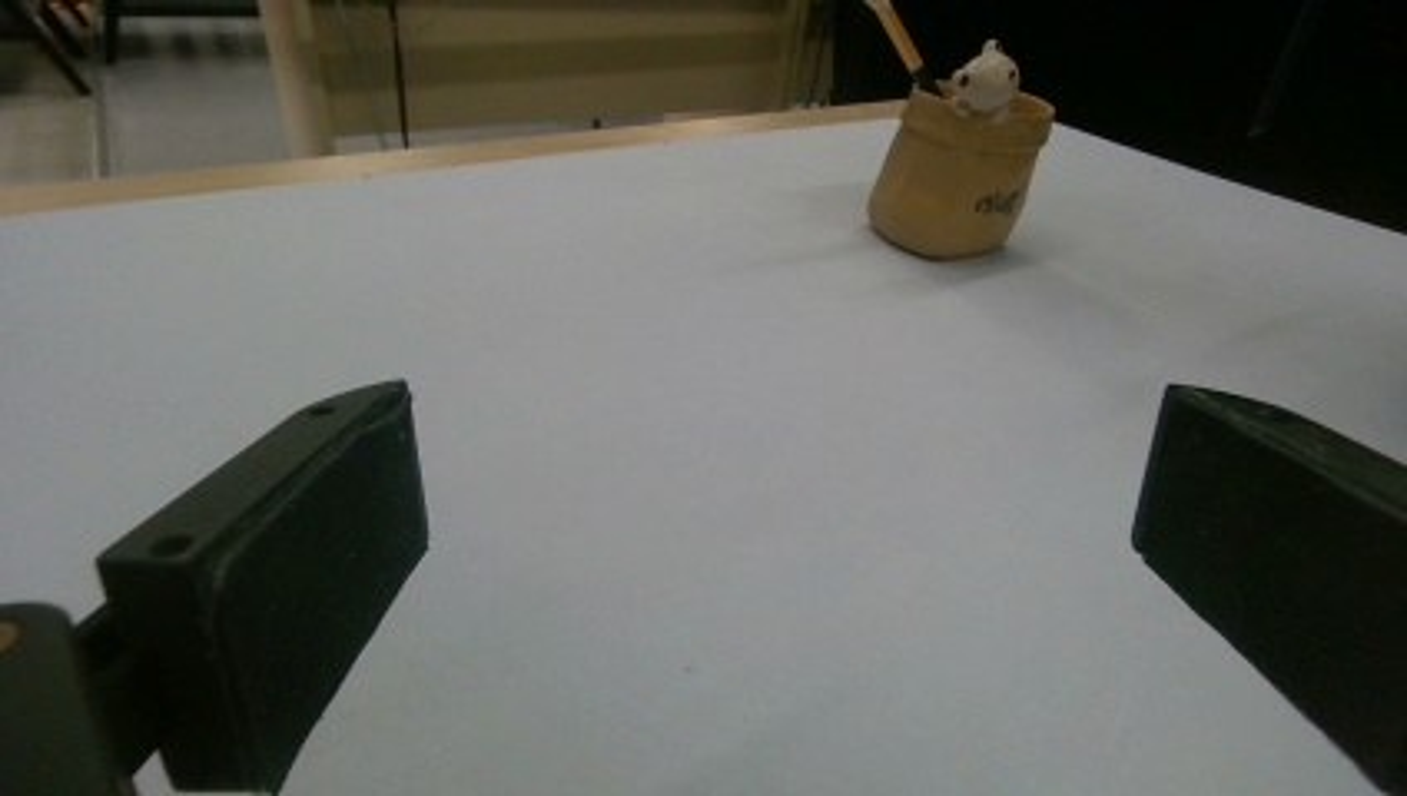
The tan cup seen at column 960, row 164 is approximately 7.4 cm in width.
